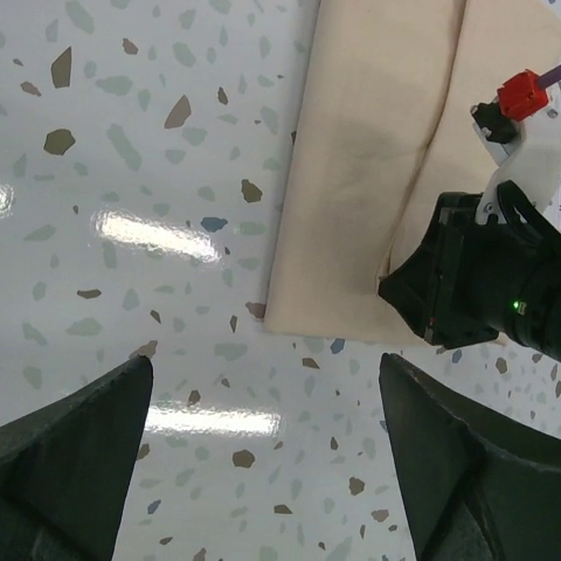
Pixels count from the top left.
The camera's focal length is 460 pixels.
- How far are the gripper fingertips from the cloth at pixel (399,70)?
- Looks like 0.301 meters.
